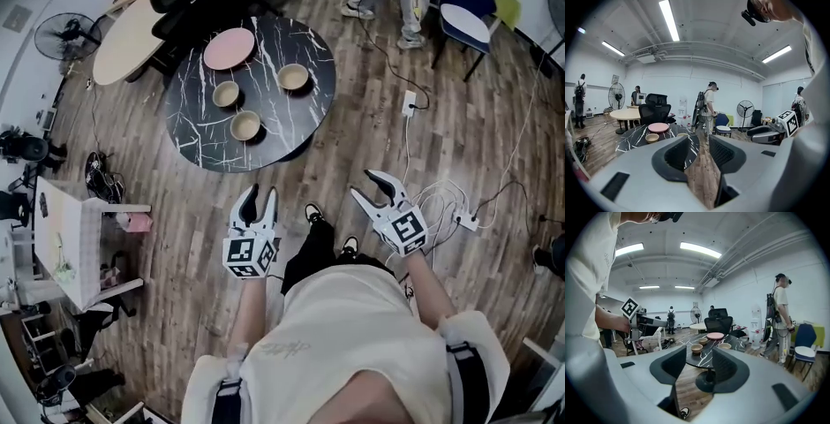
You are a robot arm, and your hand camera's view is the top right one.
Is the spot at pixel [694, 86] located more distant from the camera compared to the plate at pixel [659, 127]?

yes

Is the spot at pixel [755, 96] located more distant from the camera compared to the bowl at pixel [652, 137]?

yes

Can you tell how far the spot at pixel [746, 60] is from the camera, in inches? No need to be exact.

~83 in

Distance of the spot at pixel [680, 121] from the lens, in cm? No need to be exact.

~238 cm

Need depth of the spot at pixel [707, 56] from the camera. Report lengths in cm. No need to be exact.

~218 cm

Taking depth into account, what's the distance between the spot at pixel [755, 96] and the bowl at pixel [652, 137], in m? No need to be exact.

~4.24 m

